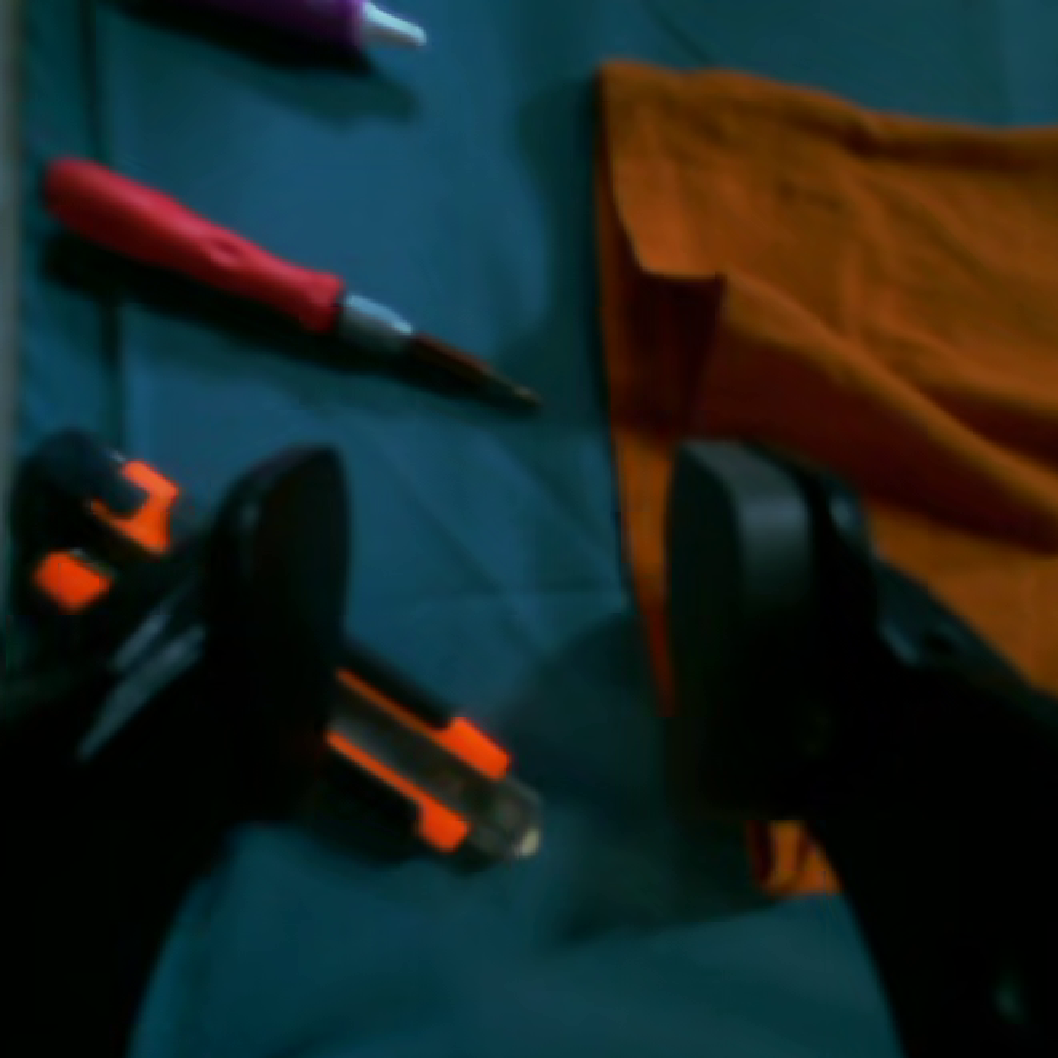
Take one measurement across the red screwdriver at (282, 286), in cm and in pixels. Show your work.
True span ≈ 14.1 cm
Opposite edges: (45, 181), (538, 400)
Span in pixels = sqrt((538 - 45)^2 + (400 - 181)^2) = 539 px
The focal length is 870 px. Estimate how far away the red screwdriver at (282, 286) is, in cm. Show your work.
Depth = focal length * true span / span in pixels = 870 * 14.1 / 539 = 22.8 cm
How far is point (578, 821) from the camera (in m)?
0.236
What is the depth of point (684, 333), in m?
0.257
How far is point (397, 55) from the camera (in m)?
0.260
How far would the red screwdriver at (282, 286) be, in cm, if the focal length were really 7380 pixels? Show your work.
Depth = focal length * true span / span in pixels = 7380 * 14.1 / 539 = 193.1 cm
